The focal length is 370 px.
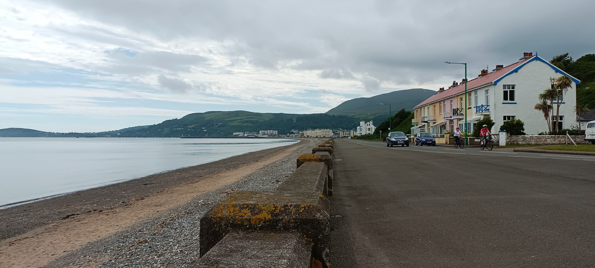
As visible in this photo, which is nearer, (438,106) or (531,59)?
(531,59)

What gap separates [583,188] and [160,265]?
781 cm

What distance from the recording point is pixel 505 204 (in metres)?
5.93

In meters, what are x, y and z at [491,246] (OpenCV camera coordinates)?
(2.05, 1.19, 3.89)

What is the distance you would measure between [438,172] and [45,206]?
38.7 feet

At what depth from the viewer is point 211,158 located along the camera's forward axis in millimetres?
37156

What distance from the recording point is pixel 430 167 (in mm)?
12047

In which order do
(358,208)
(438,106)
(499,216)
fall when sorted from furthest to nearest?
(438,106), (358,208), (499,216)

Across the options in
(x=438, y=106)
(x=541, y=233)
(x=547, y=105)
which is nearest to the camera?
(x=541, y=233)

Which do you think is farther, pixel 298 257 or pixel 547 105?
pixel 547 105

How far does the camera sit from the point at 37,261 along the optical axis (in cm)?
521

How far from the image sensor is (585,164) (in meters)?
11.6

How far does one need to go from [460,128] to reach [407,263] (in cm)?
4417

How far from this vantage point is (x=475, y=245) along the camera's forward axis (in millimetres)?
3961

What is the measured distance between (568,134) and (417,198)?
92.5ft

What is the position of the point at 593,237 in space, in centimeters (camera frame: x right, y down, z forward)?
(325, 114, 403)

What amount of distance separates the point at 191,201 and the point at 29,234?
3192 mm

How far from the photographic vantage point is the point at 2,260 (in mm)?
5480

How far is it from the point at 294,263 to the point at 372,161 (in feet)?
46.2

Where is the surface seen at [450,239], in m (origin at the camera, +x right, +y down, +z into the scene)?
(1.74, 1.20, 4.18)

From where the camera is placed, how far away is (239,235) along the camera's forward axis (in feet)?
8.89

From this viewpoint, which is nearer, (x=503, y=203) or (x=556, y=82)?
(x=503, y=203)

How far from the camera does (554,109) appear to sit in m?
36.7
